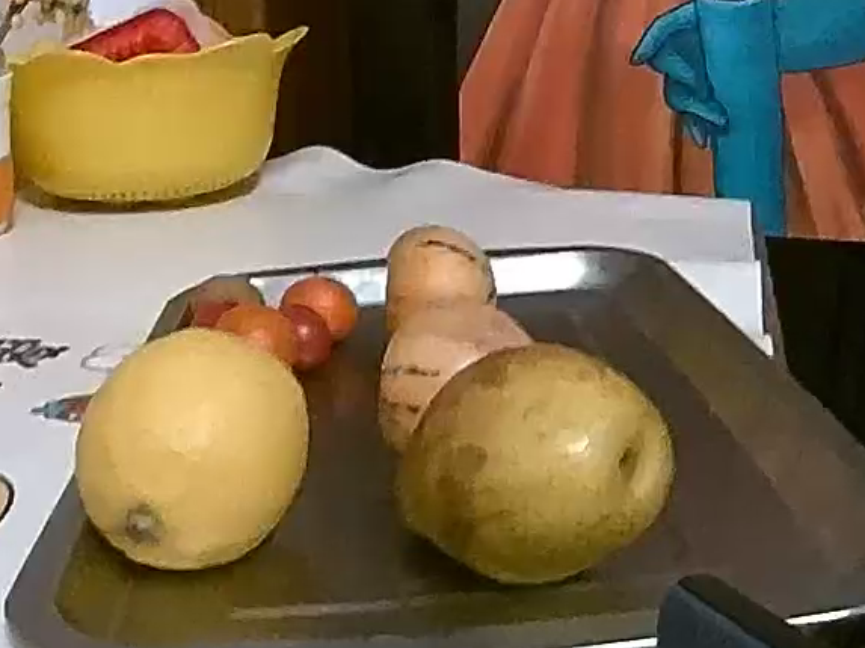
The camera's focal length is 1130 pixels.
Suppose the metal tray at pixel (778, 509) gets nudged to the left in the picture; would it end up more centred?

Yes

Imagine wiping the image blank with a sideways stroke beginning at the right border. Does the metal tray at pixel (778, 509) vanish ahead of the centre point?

Yes

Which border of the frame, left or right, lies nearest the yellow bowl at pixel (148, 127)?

Left

